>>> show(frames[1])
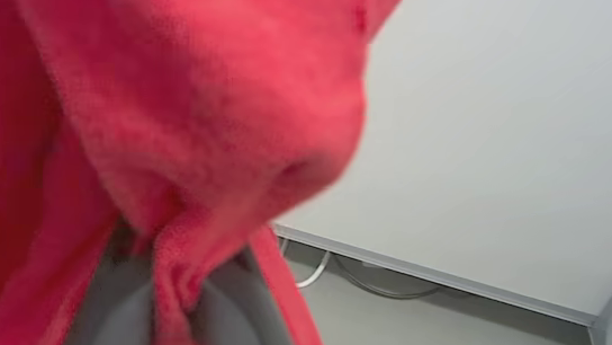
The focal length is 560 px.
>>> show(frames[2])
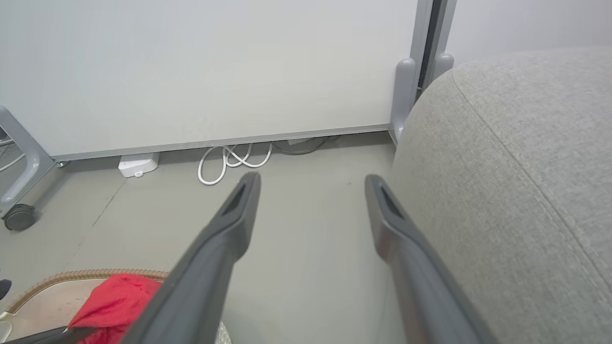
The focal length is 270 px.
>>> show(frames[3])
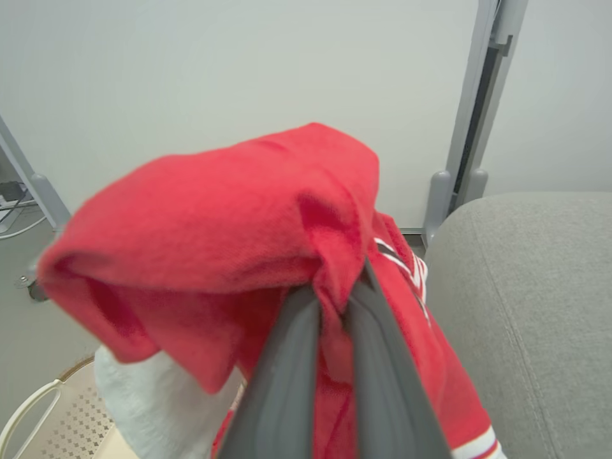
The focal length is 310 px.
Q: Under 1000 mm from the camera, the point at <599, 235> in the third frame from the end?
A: Yes
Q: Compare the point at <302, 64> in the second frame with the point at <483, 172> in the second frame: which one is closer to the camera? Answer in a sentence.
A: Weighing the point at <302, 64> in the second frame against the point at <483, 172> in the second frame for camera distance, the nearer is the point at <483, 172> in the second frame.
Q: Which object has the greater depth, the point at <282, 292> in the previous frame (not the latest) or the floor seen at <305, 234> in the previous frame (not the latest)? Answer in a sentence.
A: Seen from the camera, of the point at <282, 292> in the previous frame (not the latest) and the floor seen at <305, 234> in the previous frame (not the latest) the further one is the floor seen at <305, 234> in the previous frame (not the latest).
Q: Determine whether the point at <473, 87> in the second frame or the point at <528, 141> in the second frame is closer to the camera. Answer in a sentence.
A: Of the point at <473, 87> in the second frame and the point at <528, 141> in the second frame, the lower depth value goes to the point at <528, 141> in the second frame.
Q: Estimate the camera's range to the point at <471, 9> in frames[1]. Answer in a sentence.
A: The range from the camera to the point at <471, 9> in frames[1] is 558 mm.
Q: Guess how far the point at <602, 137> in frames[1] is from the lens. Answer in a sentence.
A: Looking through the camera, the point at <602, 137> in frames[1] is about 604 mm away.
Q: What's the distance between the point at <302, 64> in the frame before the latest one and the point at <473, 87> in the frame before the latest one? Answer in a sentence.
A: The 3D distance between the point at <302, 64> in the frame before the latest one and the point at <473, 87> in the frame before the latest one comes to 373 mm.
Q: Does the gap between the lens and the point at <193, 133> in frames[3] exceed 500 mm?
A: Yes
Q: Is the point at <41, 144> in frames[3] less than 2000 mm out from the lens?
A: Yes
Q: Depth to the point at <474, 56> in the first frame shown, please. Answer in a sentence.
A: The point at <474, 56> in the first frame shown lies at roughly 584 mm from the camera.
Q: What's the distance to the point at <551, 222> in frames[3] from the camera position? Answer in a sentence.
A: The scene depth at the point at <551, 222> in frames[3] is 321 mm.
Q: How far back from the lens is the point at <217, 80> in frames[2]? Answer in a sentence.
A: The distance between the lens and the point at <217, 80> in frames[2] is 569 mm.
